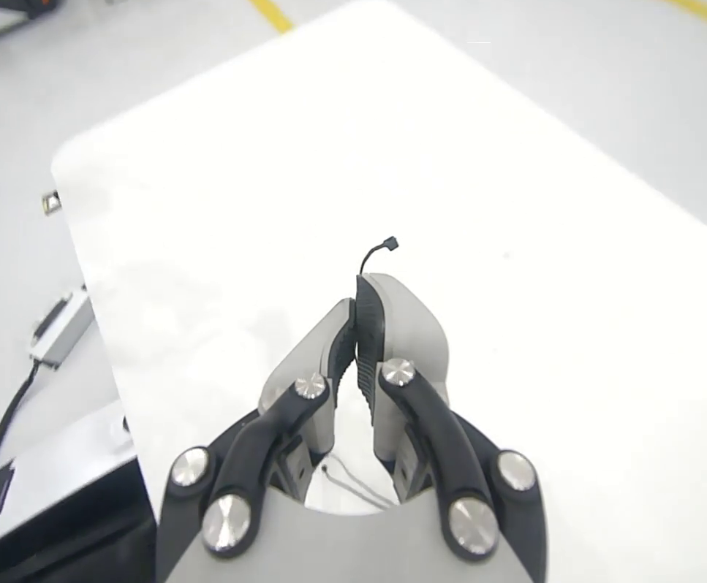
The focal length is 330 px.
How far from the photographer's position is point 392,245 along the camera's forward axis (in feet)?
1.158

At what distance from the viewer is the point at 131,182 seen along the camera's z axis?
44.1 cm

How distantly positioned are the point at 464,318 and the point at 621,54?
1794 millimetres

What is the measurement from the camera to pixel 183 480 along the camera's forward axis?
0.069 meters

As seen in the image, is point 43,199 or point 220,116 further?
point 43,199

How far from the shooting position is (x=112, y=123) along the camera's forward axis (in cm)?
49.1

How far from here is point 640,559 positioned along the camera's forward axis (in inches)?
9.24

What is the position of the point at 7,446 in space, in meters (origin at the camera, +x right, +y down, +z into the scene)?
(-1.063, 0.476, 1.003)

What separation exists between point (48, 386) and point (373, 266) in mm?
1275

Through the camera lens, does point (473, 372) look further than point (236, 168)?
No

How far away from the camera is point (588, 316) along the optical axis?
0.306 meters

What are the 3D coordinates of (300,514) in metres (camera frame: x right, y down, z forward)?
(-0.010, 0.042, 0.061)

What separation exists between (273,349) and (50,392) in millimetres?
1174

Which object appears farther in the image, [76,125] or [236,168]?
[76,125]

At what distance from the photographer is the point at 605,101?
1.299 meters

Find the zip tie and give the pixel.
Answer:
(390, 244)

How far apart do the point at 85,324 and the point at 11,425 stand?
36.1cm

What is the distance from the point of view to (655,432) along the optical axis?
0.865ft
